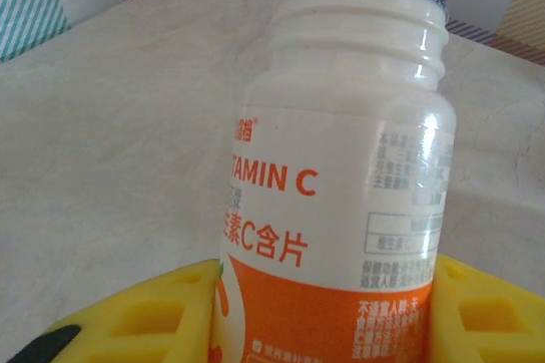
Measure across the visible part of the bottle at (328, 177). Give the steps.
True size ~ 4.0 cm
Endpoints: (232, 165), (445, 192)
Size in the image = sqrt((445 - 232)**2 + (192 - 165)**2) = 215 px
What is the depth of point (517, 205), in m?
0.36
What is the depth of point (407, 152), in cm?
6.6
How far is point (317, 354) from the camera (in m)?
0.06
